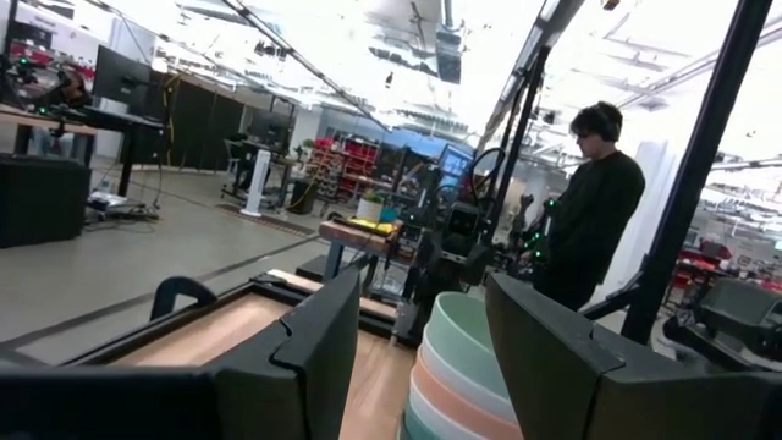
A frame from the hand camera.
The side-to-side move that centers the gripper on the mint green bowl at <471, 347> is 4.2 centimetres to the right.
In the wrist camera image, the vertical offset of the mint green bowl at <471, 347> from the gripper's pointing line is 11.5 centimetres down.
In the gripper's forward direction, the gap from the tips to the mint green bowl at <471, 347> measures 12.7 centimetres.
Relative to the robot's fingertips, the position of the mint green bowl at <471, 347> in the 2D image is lower.
